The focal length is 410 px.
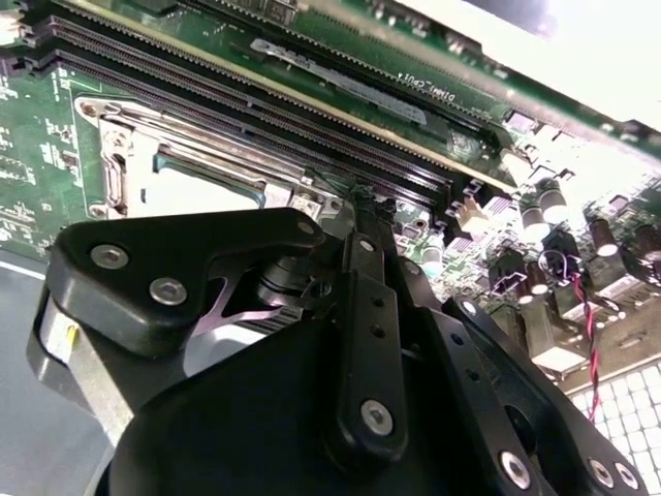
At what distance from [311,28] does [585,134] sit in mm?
85

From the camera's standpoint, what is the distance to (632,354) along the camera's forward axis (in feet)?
0.477

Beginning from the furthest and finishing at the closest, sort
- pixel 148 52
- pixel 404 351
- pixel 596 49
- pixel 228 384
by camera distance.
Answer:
pixel 148 52 > pixel 404 351 > pixel 228 384 > pixel 596 49

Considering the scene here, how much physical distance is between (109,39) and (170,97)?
0.072 feet

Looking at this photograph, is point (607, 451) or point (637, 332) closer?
point (607, 451)

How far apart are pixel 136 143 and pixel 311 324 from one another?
99mm

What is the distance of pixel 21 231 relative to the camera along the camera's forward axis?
205mm

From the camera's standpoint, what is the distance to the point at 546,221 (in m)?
0.139

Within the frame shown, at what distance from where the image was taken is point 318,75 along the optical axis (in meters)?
0.101

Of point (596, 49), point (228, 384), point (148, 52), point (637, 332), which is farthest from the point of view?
point (637, 332)

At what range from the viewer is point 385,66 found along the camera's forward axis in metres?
0.115

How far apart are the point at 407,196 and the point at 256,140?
0.055 m

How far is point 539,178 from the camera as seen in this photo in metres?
0.136

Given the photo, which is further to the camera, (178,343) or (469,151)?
(469,151)

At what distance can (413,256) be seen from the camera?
6.81 inches

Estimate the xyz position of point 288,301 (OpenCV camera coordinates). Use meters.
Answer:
(-0.011, 0.015, 0.114)

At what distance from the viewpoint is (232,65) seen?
88mm

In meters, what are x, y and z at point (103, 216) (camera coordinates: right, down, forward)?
(-0.101, -0.013, 0.183)

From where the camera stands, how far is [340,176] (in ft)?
0.477

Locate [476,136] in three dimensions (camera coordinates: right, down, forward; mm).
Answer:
(42, -31, 117)

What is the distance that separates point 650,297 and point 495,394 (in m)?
0.108

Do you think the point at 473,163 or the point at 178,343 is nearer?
the point at 178,343

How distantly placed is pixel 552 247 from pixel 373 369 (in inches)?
4.32
